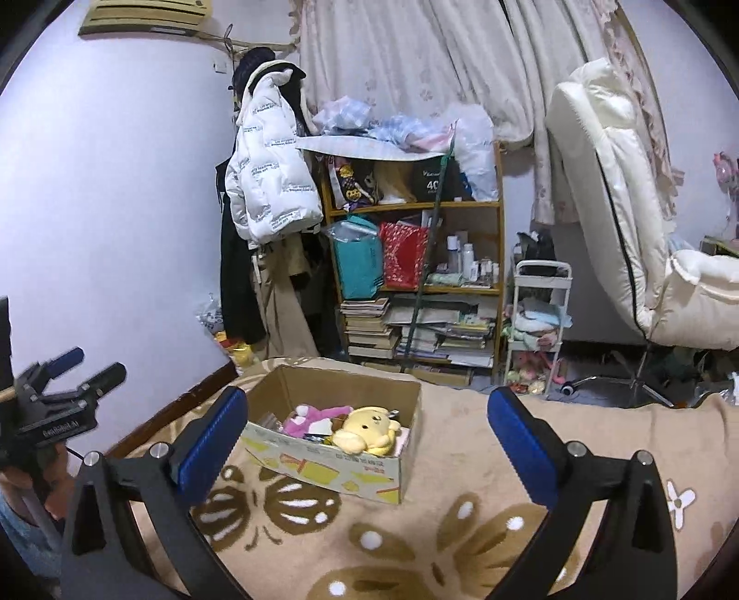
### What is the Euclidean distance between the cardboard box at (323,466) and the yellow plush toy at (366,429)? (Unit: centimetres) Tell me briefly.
Looks like 8.1 cm.

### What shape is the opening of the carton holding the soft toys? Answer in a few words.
Roughly rectangular

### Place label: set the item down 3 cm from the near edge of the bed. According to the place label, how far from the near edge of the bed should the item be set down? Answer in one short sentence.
The item should be set down 3 cm from the near edge of the bed.

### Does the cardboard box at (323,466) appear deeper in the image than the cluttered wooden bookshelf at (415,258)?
No

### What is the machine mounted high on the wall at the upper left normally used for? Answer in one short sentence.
It is an air conditioner, normally used for cooling a room.

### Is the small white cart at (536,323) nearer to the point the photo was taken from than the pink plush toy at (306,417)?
No

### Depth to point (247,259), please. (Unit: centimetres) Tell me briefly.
It's about 109.6 cm away.

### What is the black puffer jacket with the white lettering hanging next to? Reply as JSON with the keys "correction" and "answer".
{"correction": "The puffer jacket is white with dark lettering, not black with white lettering.", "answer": "It hangs next to the shelving unit."}

